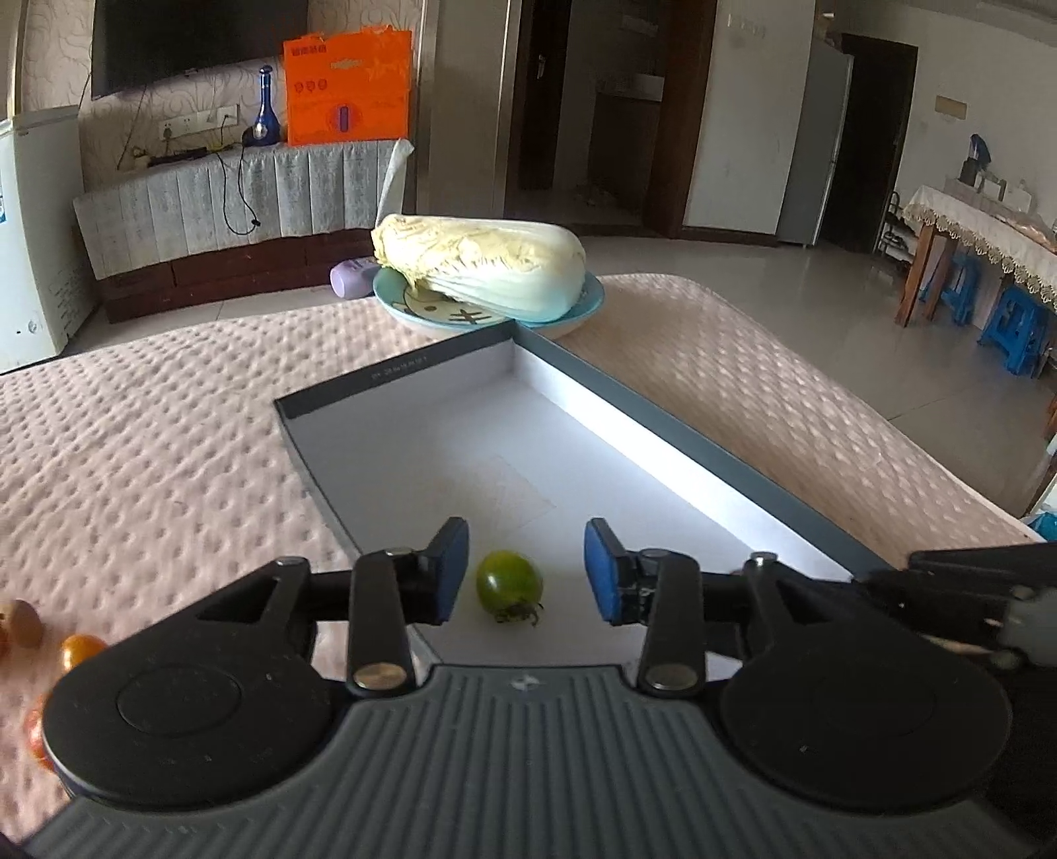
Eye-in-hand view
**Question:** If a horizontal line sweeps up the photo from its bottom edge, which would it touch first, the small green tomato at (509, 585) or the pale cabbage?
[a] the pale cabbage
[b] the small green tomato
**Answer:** b

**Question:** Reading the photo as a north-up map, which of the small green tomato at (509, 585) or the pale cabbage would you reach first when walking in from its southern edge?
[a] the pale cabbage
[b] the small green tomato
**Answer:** b

